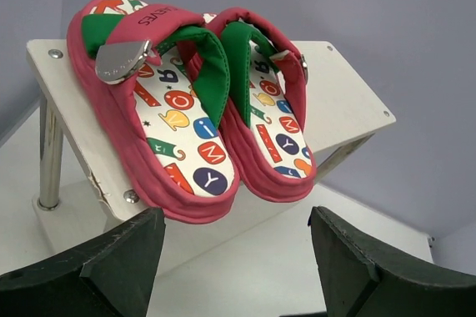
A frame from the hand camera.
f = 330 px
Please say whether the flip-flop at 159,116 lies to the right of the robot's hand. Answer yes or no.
no

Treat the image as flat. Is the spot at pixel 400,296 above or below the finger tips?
below

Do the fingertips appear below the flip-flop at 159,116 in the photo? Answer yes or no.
yes

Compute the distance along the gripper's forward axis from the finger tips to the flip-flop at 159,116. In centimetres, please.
12 centimetres

